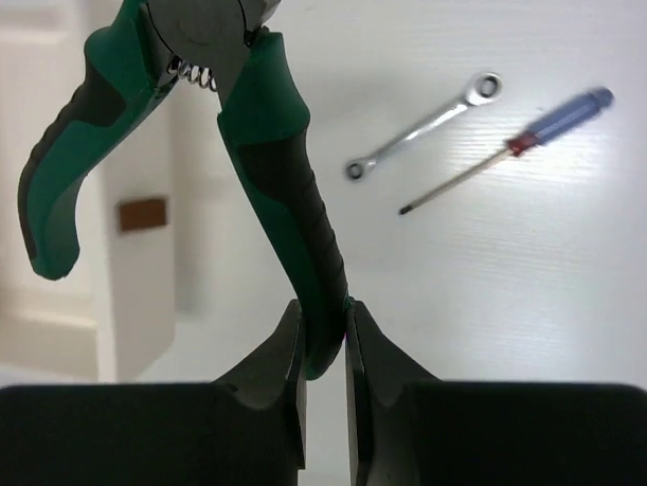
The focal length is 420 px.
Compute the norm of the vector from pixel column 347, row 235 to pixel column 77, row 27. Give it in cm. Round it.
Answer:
23 centimetres
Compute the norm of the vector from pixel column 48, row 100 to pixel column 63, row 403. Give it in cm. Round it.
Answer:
36 centimetres
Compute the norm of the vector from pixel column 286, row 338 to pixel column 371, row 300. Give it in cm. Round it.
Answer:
28 centimetres
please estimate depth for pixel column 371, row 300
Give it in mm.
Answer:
375 millimetres
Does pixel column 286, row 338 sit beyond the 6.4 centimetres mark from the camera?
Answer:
yes
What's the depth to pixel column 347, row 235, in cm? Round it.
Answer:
37 centimetres
